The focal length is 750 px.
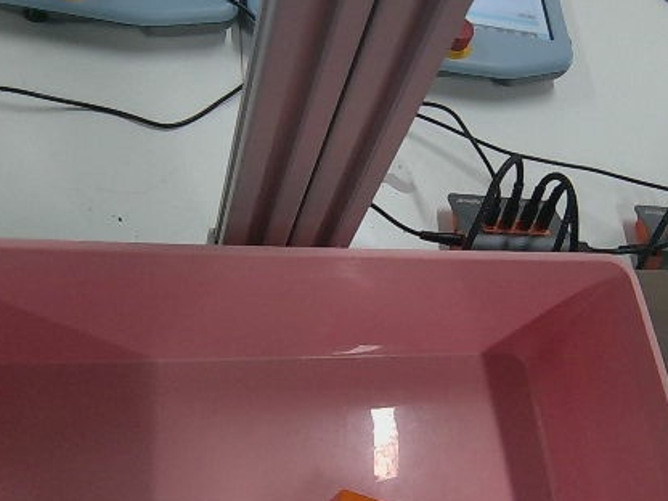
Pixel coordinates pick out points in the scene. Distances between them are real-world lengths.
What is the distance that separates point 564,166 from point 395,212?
177 mm

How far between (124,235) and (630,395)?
34.9 centimetres

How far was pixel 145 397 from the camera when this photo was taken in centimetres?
36.4

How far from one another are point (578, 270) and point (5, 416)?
273 mm

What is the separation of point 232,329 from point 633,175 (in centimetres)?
46.9

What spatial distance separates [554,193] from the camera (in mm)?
560

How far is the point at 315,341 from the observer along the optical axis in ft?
1.246

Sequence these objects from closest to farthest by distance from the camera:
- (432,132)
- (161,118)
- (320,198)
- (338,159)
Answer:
(338,159), (320,198), (161,118), (432,132)

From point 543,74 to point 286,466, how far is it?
0.470 meters

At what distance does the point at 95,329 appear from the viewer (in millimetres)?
340

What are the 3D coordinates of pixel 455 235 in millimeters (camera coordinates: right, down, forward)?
(92, -12, 563)

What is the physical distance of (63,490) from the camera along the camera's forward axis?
13.21 inches

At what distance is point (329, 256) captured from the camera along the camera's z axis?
311 millimetres

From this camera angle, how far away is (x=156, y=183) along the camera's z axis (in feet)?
1.815

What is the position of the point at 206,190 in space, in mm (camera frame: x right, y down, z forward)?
(-94, -44, 560)

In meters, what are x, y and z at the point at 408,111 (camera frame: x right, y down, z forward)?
(0.028, -0.052, 0.280)

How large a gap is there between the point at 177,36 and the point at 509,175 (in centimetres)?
30.0

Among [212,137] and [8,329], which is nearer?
[8,329]

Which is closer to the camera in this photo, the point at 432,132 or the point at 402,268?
the point at 402,268

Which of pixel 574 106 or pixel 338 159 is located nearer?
pixel 338 159

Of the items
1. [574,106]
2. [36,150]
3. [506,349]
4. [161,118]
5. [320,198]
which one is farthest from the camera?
[574,106]

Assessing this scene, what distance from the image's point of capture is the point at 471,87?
26.83 inches

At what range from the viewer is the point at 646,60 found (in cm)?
76.5
